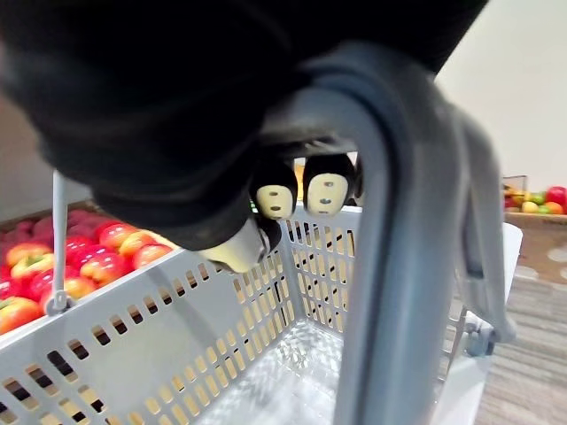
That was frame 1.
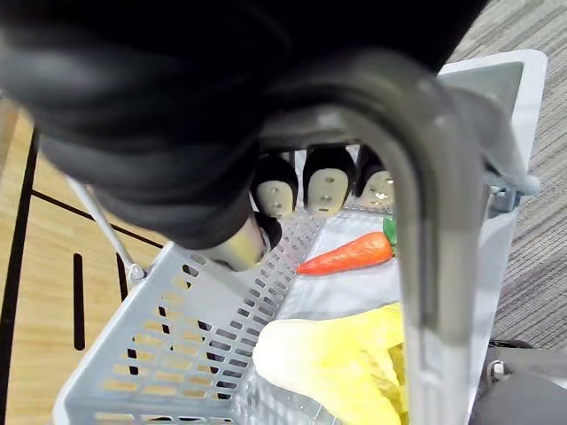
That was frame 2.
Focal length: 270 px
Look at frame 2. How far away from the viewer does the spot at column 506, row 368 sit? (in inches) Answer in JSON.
{"result_in": 3.6}
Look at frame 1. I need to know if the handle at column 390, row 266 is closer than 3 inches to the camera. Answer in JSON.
{"result": true}
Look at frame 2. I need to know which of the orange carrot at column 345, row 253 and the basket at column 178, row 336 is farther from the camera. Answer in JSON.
{"result": "orange carrot"}
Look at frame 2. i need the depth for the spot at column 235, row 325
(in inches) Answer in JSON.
{"result_in": 12.8}
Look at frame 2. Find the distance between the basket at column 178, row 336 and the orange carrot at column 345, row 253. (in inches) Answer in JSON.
{"result_in": 8.6}
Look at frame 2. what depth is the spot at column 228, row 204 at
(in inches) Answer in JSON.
{"result_in": 2.8}
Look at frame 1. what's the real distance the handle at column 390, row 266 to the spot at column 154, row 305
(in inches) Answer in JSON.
{"result_in": 10.0}
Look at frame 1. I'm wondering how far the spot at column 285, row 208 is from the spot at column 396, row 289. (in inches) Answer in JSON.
{"result_in": 2.1}
